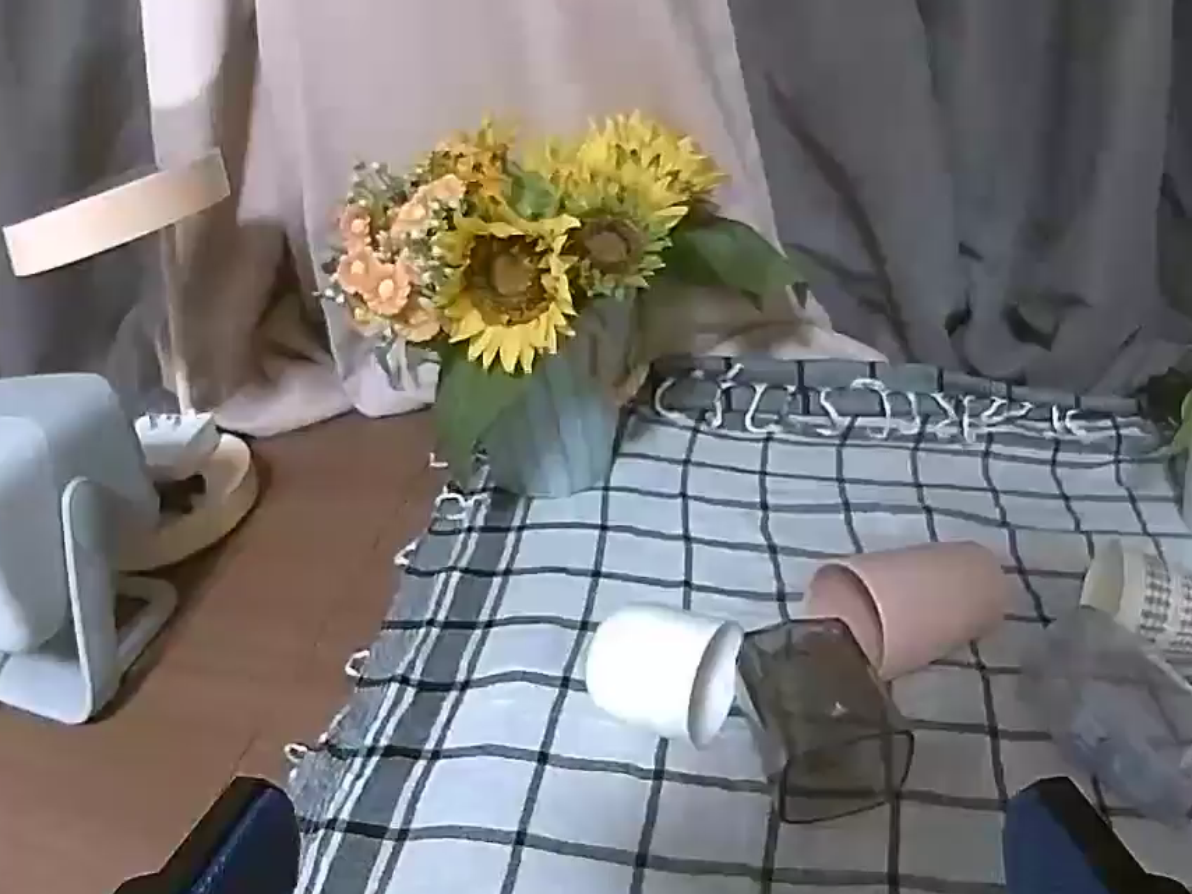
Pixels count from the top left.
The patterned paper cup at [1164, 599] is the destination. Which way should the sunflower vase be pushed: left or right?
right
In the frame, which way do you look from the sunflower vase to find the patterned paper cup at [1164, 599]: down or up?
down
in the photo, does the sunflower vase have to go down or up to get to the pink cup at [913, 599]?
down
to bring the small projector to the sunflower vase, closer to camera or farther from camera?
farther
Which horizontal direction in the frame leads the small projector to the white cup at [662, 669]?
right
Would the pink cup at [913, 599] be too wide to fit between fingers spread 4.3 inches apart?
No.
